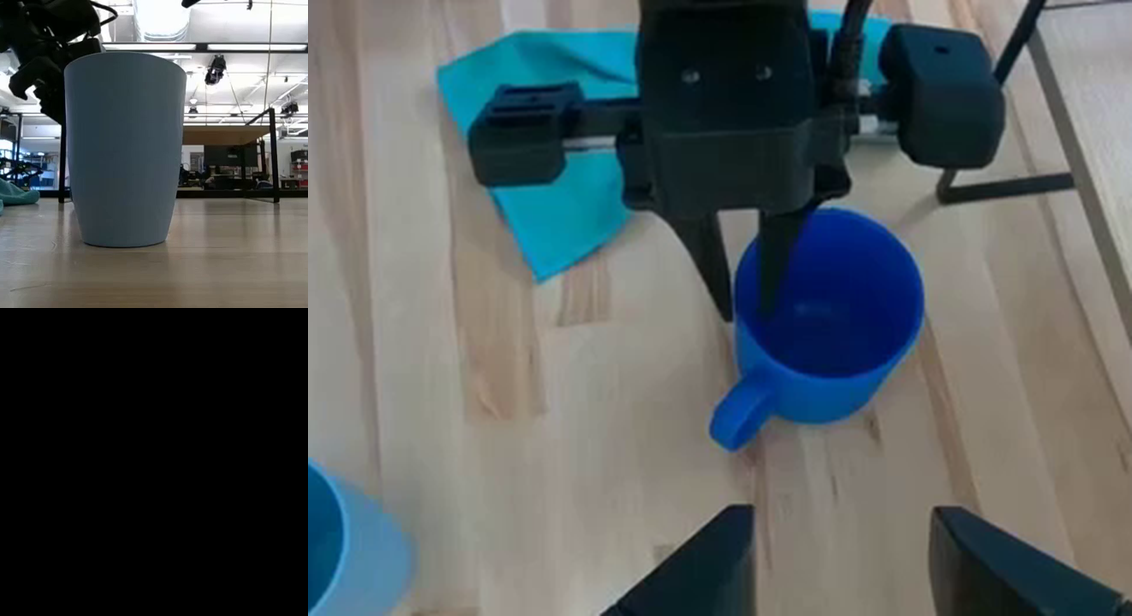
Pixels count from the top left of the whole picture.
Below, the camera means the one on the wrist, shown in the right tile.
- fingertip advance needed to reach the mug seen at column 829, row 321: 31.2cm
